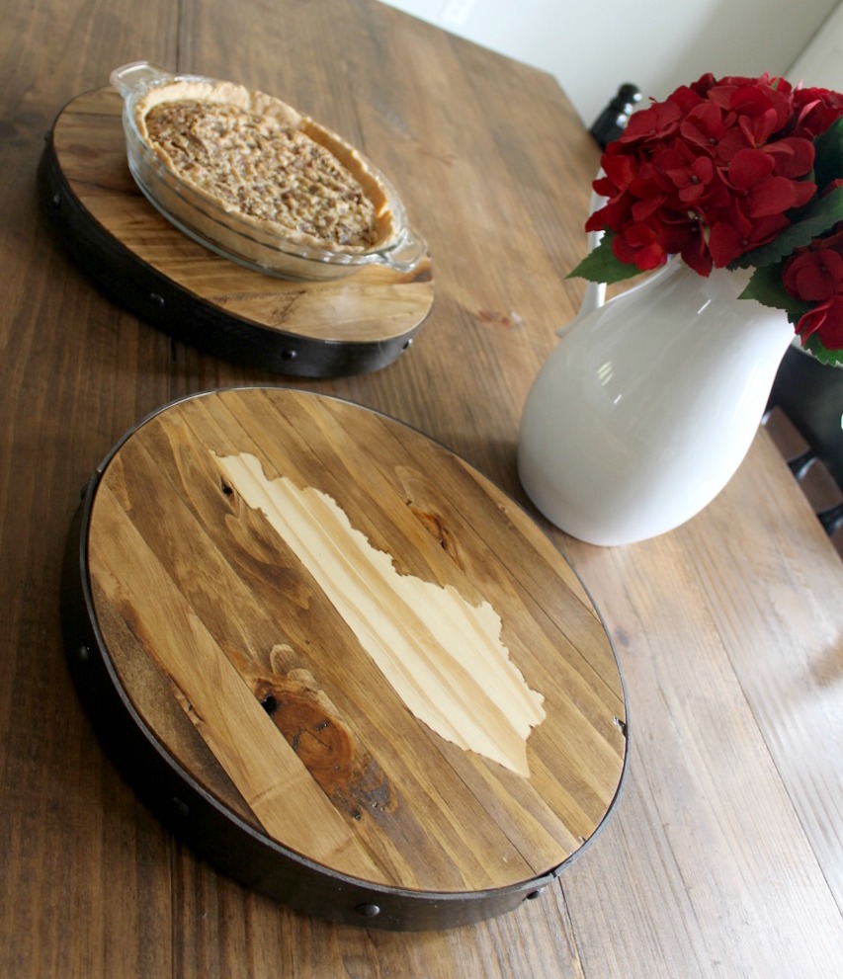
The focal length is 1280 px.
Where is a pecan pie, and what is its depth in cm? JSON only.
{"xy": [267, 164], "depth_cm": 103.5}
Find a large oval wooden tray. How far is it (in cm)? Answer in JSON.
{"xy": [340, 661], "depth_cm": 78.1}
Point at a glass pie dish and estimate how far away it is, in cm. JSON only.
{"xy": [228, 215], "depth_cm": 93.6}
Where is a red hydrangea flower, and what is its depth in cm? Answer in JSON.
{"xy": [711, 170], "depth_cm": 78.2}
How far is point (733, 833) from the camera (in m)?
0.867
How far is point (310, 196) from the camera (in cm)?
103.2
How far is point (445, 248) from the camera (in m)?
1.217
